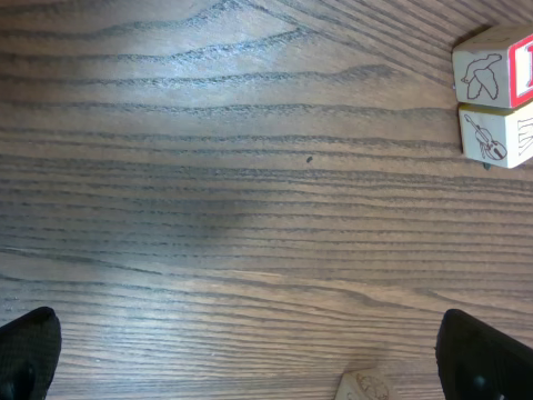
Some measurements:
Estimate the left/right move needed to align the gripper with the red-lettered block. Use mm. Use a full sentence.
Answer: The arm's lateral step to align the jaws with the red-lettered block is 118mm to the right.
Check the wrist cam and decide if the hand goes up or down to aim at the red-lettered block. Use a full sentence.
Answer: In the camera picture, the vertical way to aim at the red-lettered block is up.
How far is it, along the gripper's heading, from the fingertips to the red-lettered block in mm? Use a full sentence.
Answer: Along the tool axis, the red-lettered block sits beyond the tool tip by 100mm.
